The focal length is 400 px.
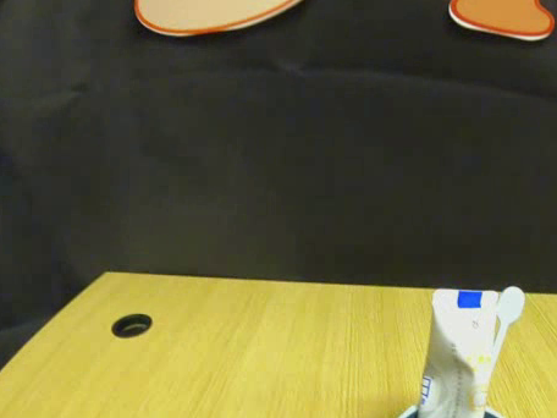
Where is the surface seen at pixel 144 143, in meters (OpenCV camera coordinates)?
(-0.205, -0.119, 0.571)

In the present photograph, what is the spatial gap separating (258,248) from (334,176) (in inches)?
6.60

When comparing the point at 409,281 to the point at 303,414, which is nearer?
the point at 303,414

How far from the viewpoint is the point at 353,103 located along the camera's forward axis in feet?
1.584

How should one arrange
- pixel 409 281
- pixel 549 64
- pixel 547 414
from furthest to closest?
pixel 409 281 → pixel 549 64 → pixel 547 414

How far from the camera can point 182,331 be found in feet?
1.634

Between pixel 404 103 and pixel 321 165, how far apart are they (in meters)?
0.138

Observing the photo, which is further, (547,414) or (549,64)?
(549,64)

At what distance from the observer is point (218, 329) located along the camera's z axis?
0.501m

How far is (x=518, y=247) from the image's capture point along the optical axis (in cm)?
49.6

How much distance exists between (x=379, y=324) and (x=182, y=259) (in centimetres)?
33.5

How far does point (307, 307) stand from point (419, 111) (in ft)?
1.081

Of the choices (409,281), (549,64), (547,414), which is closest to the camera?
(547,414)

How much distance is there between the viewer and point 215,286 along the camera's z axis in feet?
2.054

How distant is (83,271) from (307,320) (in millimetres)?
460

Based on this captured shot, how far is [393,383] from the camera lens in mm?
367

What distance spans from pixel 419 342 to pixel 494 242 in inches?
7.90

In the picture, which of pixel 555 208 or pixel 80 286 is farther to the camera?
pixel 80 286

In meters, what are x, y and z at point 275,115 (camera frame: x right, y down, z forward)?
(-0.012, -0.137, 0.513)

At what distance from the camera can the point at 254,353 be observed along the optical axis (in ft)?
1.446

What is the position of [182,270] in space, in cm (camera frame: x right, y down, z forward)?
(-16.1, 10.3, 64.8)

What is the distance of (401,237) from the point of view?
537mm

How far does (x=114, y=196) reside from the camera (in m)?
0.618
